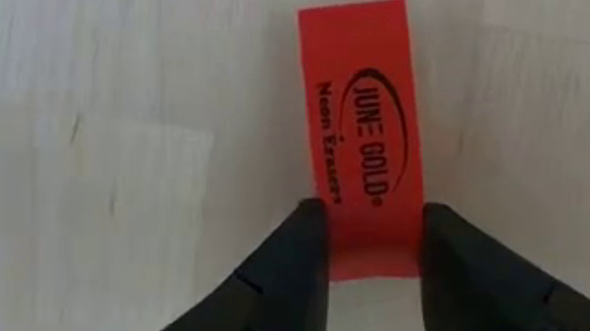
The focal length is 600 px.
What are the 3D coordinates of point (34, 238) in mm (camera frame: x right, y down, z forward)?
(-50, 14, 118)

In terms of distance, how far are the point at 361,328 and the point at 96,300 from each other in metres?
0.052

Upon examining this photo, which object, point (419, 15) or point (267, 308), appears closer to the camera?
point (267, 308)

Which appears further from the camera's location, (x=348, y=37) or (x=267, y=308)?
(x=348, y=37)

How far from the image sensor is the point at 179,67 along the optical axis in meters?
0.112

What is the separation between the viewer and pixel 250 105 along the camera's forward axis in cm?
11.2

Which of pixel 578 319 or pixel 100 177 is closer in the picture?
pixel 578 319

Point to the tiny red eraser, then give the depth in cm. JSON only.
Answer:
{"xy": [359, 135], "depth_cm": 10.2}

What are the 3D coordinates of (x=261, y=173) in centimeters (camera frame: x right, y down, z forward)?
(-0.6, 0.1, 11.4)

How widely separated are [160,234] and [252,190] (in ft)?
0.065

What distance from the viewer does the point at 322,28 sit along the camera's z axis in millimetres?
101

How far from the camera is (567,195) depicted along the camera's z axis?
0.370 feet

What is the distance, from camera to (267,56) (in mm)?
111

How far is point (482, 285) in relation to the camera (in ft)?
0.246

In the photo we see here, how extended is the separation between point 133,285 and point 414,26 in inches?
2.88

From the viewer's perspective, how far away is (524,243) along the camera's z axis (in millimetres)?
114

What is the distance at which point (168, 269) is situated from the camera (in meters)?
0.118
